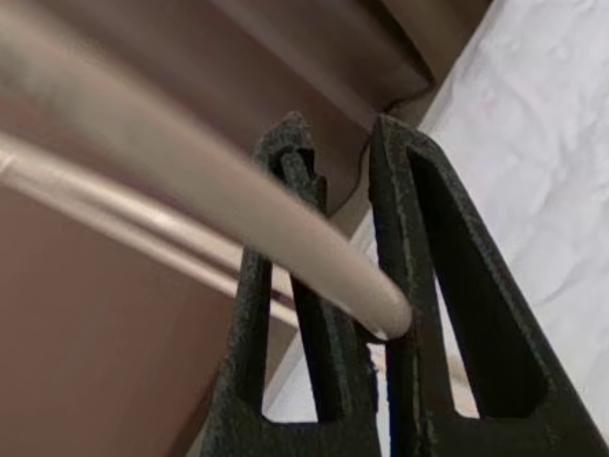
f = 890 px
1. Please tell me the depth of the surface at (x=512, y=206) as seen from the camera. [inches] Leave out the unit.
36.9
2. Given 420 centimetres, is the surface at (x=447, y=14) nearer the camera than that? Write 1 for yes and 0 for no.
1
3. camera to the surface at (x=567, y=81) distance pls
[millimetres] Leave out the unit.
955
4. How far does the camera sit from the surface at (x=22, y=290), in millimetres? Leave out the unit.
1704
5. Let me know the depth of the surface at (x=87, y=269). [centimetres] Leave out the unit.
178.0
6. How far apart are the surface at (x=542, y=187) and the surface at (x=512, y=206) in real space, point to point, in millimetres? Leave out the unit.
38
